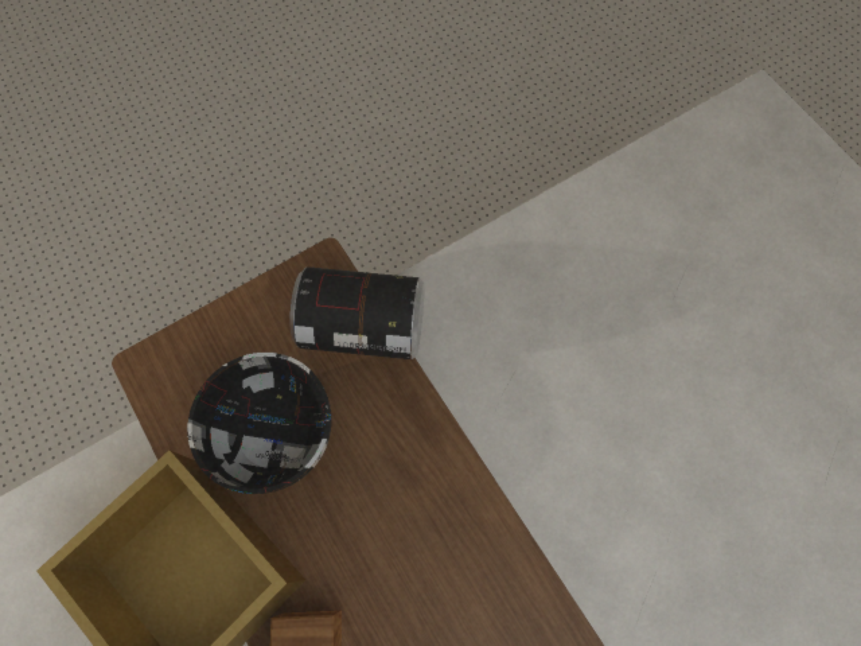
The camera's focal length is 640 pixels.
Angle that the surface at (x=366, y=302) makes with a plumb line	86 deg
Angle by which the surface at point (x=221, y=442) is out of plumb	35 deg
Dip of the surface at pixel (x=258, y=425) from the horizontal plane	0 deg
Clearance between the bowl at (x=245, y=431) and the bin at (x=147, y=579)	0.2 in
